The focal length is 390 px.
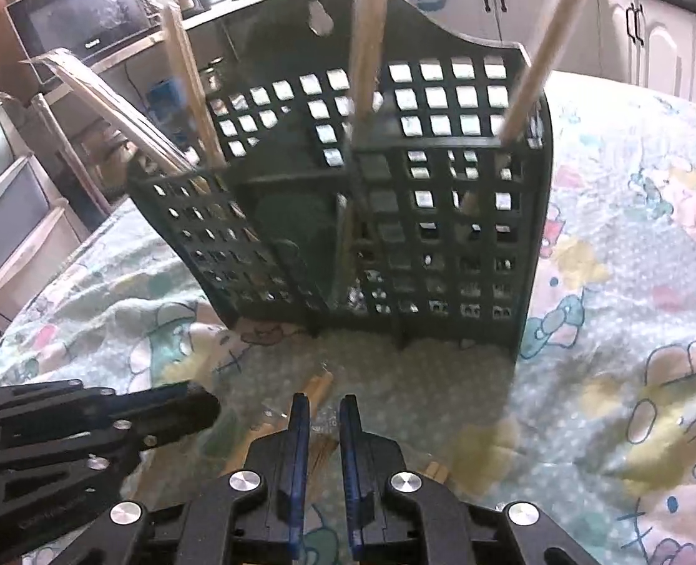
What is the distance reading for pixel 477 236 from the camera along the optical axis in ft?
0.442

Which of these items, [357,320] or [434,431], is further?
[357,320]

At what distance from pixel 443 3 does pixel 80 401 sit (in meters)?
1.599

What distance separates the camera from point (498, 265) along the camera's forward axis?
0.469 ft

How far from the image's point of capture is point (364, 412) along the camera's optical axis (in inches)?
6.64

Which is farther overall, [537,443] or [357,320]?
[357,320]

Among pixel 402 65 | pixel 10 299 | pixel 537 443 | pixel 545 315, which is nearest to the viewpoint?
pixel 537 443

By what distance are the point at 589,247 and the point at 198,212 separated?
0.727ft

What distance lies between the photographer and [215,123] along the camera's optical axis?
20.1cm

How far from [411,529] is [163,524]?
53mm

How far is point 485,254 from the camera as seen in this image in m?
0.137

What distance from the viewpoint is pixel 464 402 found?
0.524 feet

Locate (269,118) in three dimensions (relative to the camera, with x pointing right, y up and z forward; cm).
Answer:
(-4.3, 9.3, 19.8)

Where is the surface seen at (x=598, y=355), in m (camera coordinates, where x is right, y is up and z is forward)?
(0.119, -0.032, 0.150)

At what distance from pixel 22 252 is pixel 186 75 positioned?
780 mm

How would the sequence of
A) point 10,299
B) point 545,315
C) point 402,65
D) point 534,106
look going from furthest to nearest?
point 10,299
point 545,315
point 402,65
point 534,106

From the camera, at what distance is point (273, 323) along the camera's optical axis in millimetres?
220

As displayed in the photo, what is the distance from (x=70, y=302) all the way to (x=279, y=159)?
28.7cm

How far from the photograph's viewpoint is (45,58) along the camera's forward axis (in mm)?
123

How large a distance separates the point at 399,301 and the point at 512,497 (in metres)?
0.101

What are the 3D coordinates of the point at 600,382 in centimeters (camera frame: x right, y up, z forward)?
(11.6, -4.2, 14.2)

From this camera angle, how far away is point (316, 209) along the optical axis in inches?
5.93

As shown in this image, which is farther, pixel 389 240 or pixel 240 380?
pixel 240 380
